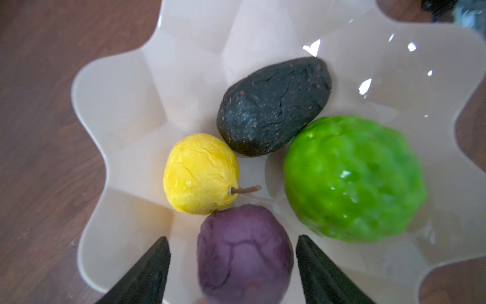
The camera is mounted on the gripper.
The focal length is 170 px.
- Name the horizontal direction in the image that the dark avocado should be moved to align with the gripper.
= left
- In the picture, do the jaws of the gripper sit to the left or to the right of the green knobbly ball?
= left
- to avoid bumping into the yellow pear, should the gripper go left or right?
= right
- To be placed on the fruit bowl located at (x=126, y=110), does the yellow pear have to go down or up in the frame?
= up
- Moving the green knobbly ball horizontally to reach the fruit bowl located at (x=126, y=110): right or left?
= left
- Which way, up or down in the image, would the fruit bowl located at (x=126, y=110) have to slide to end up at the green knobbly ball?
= down
